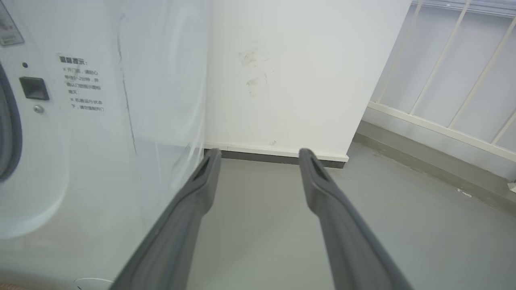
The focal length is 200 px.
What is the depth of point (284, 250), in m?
0.595
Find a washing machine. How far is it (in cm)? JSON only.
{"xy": [102, 59], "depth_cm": 16.2}
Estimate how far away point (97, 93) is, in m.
0.176
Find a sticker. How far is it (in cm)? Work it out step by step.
Location: (83, 85)
Edge pixels: (75, 55), (89, 111)
Apparent size = √((89 - 75)² + (111 - 55)²) = 58 px
Real size ≈ 5.0 cm
Distance from the camera = focal length × real size / apparent size = 200 × 5.0 / 58 = 17.2 cm
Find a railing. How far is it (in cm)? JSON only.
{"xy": [473, 140], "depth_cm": 108.8}
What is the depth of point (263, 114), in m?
0.872
